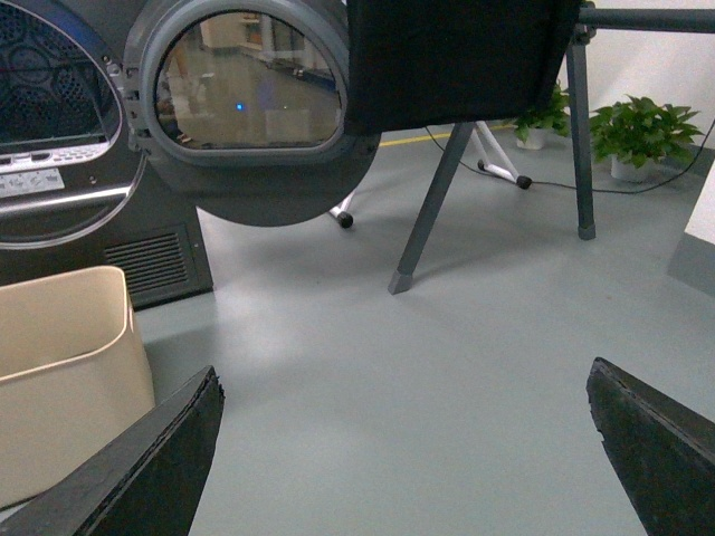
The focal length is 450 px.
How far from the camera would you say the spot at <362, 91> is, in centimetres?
Around 79.3 centimetres.
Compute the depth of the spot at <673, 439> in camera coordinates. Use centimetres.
Around 7.4 centimetres.
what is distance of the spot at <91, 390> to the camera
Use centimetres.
Around 62.4 centimetres.
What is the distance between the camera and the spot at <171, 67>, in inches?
Around 31.6 inches.
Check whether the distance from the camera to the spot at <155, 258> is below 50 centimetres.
No.
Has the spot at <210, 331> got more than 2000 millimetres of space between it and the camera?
No.
